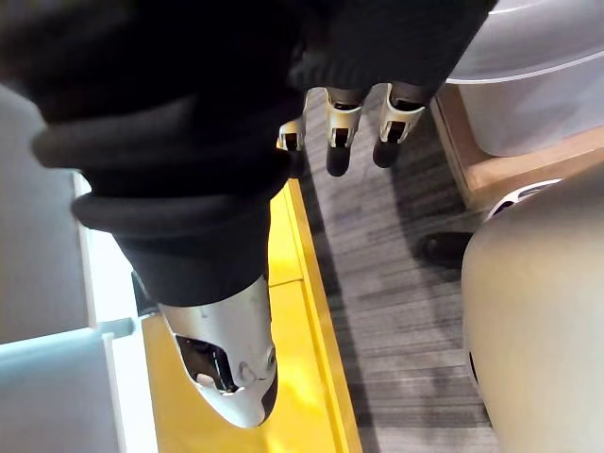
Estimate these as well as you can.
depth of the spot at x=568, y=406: 10 centimeters.
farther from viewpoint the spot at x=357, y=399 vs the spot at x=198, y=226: The spot at x=357, y=399.
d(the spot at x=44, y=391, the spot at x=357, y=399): 83 centimeters.
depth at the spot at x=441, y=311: 57 centimeters.
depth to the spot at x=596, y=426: 9 centimeters.
